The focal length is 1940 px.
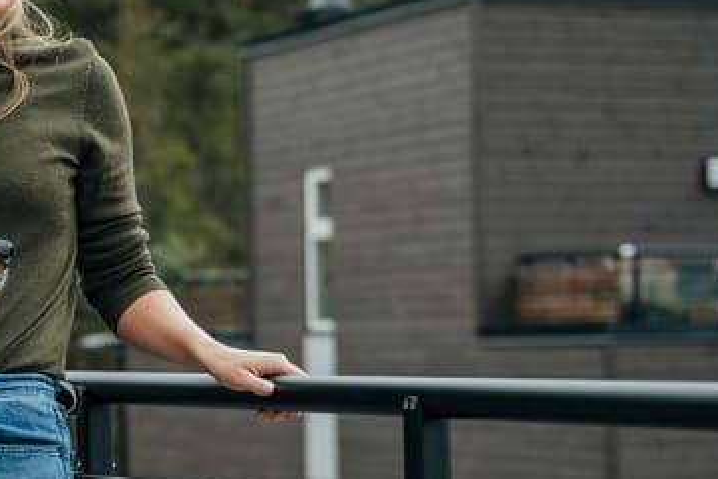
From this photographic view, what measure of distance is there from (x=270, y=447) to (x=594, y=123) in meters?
4.97

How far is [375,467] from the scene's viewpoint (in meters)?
17.9

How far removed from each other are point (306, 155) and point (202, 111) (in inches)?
778

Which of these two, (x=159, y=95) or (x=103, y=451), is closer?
(x=103, y=451)

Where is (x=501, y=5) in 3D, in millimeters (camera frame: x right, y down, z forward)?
(1224, -2015, 16802)

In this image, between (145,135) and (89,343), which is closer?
(89,343)

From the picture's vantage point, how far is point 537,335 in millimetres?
16424

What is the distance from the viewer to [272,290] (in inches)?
807

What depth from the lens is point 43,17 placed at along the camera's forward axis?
284 cm

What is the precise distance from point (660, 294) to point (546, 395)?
13.8 meters

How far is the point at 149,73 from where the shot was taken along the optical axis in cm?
3617

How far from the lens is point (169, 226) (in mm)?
36430

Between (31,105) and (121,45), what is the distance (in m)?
34.0

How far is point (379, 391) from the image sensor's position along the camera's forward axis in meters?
2.75

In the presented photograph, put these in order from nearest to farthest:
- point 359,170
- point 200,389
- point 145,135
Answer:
point 200,389
point 359,170
point 145,135

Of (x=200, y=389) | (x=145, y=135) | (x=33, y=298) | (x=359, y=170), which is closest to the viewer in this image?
(x=33, y=298)

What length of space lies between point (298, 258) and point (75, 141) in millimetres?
17469

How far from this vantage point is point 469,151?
1707 cm

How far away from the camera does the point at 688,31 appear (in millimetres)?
17557

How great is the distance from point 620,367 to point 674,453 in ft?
2.62

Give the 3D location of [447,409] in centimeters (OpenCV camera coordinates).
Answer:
(12, 23, 266)

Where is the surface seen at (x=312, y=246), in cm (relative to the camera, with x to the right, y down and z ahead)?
(-48, 7, 1996)

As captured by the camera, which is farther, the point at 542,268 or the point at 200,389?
the point at 542,268
